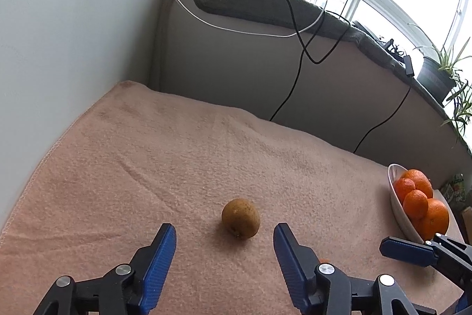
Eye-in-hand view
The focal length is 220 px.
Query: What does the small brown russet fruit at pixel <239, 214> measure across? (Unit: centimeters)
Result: approximately 3cm
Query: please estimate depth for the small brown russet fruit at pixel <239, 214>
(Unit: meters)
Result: approximately 0.15m
